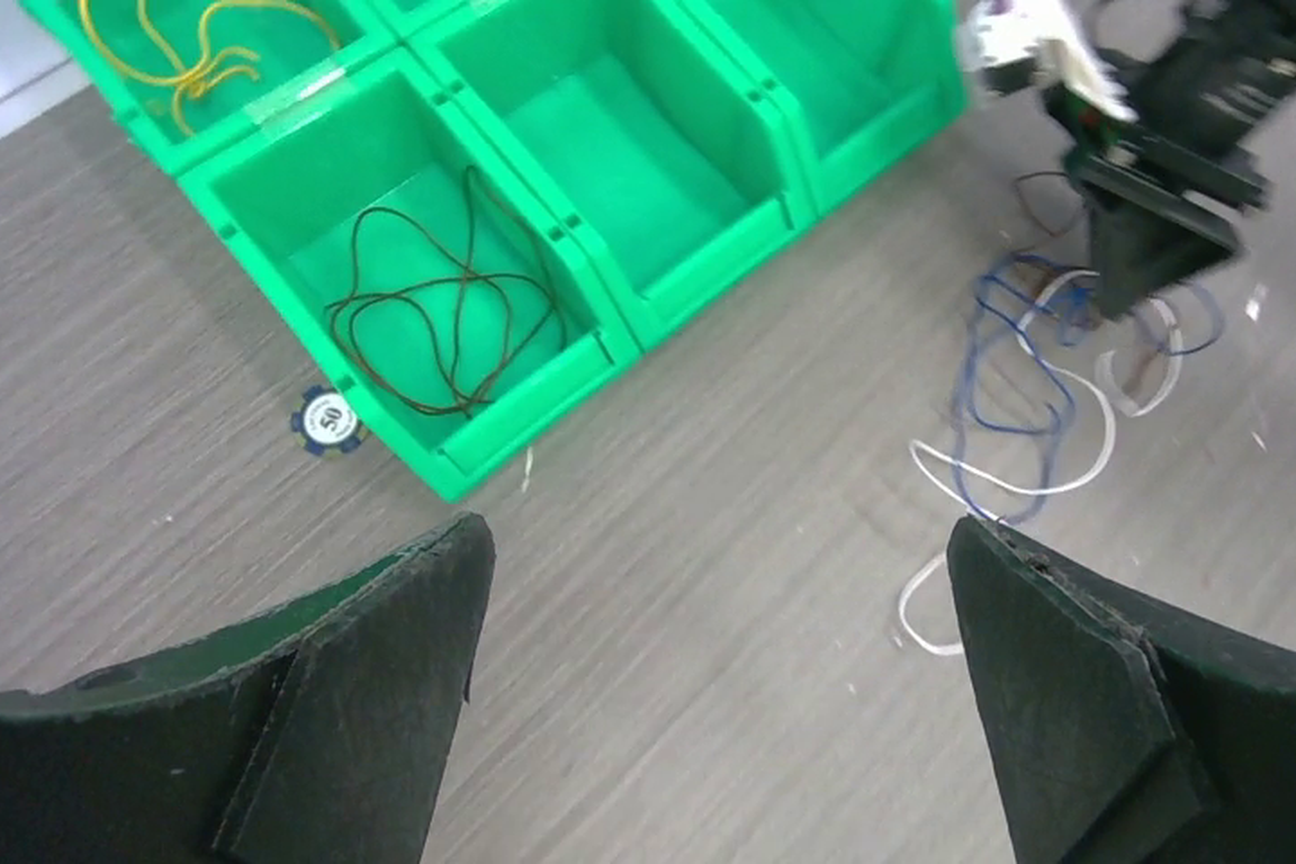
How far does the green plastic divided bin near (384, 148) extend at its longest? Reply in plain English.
I'd put the green plastic divided bin near (384, 148) at 7.1 inches.

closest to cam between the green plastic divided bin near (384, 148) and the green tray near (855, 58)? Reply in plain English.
The green plastic divided bin is the nearer one.

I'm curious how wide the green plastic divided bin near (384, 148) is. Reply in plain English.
It's about 4.7 inches across.

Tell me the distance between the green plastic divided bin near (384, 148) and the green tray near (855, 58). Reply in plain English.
11.2 inches

